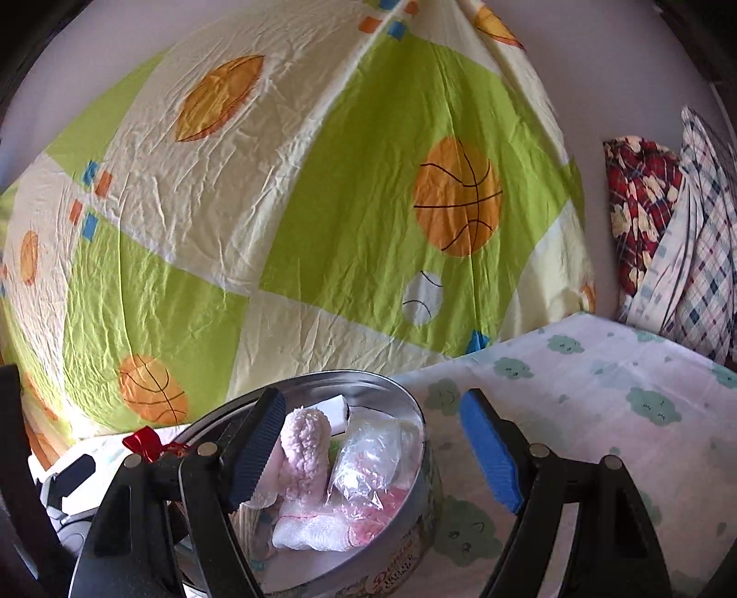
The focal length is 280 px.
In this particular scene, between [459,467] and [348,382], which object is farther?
[348,382]

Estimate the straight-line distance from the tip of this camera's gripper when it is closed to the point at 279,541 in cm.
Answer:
13.0

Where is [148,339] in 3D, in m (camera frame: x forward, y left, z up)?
(0.324, 0.333, -0.034)

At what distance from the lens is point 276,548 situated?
0.147 m

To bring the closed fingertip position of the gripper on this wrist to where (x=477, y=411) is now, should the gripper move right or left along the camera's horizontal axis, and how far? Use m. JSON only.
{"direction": "right", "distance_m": 0.038}

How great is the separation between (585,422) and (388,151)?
0.382 m

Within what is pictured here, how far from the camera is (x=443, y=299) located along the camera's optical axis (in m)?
0.378

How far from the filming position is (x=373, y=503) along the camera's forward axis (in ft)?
0.426

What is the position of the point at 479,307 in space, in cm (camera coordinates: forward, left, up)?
(38.7, -15.5, 1.4)

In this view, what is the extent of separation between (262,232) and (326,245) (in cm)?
8.4

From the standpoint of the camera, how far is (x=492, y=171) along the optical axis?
333 mm

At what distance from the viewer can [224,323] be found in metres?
0.347

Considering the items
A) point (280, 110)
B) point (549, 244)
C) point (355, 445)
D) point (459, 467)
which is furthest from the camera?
point (549, 244)

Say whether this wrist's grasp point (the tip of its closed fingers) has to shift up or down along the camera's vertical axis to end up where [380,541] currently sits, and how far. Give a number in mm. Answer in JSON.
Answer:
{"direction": "down", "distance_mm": 70}

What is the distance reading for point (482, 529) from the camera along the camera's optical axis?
0.141m

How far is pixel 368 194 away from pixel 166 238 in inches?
11.03

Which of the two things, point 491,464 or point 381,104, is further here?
point 381,104

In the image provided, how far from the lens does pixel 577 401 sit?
0.713ft

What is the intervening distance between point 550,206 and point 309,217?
33.4 cm

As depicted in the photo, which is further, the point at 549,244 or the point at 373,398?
the point at 549,244

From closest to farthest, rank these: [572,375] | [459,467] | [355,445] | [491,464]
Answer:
[491,464], [355,445], [459,467], [572,375]

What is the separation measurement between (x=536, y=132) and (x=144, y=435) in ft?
2.011

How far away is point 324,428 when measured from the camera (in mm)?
176

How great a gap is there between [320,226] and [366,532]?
0.325 m

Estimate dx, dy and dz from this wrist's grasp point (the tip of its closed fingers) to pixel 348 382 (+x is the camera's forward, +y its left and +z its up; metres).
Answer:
(0.178, 0.027, -0.036)

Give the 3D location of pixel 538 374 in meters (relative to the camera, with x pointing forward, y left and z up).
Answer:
(0.289, -0.197, -0.069)

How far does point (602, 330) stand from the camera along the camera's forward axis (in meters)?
0.309
